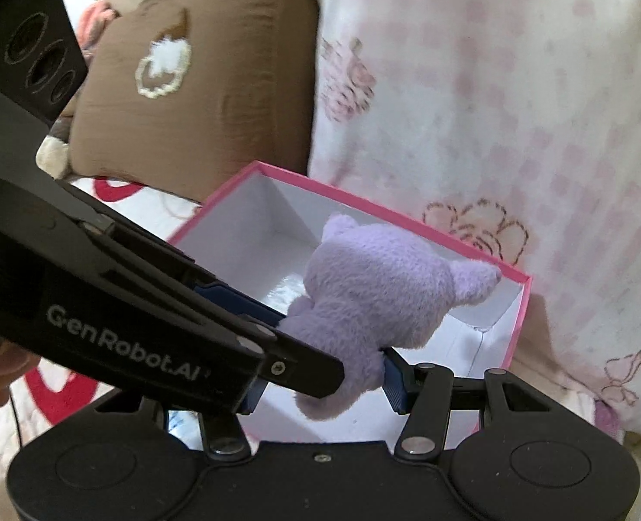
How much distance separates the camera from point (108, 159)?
19 inches.
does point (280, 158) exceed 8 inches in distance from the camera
Yes.
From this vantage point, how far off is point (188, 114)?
13 inches.
